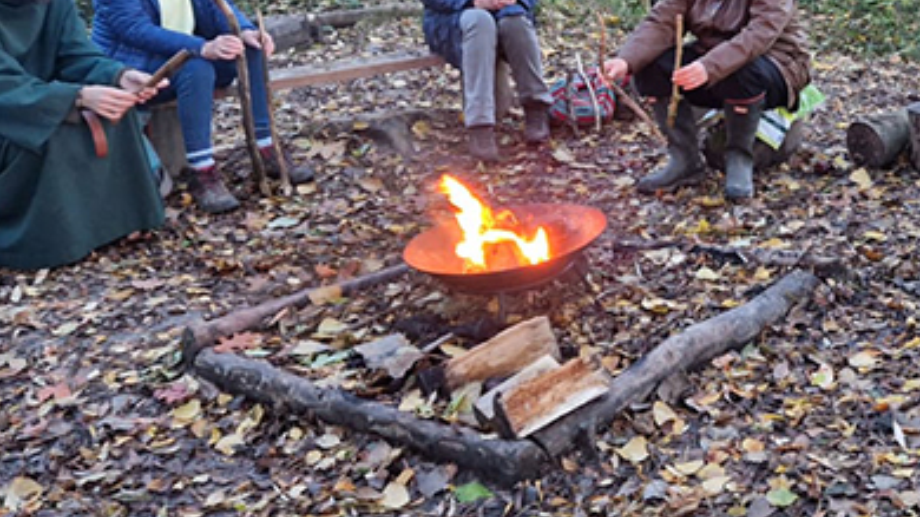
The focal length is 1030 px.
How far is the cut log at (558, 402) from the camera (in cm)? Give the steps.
Opposite edges: (497, 424), (602, 367)
Physical span ~ 35.7 cm
Apparent span = sqrt((602 - 497)**2 + (424 - 367)**2) = 119 px
Depth = focal length * physical span / apparent span = 1030 * 35.7 / 119 = 309.0 cm
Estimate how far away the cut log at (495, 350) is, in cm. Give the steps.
Opposite edges: (444, 380), (553, 332)
Physical span ~ 39.5 cm
Apparent span = sqrt((553 - 444)**2 + (380 - 332)**2) = 119 px
Depth = focal length * physical span / apparent span = 1030 * 39.5 / 119 = 341.9 cm
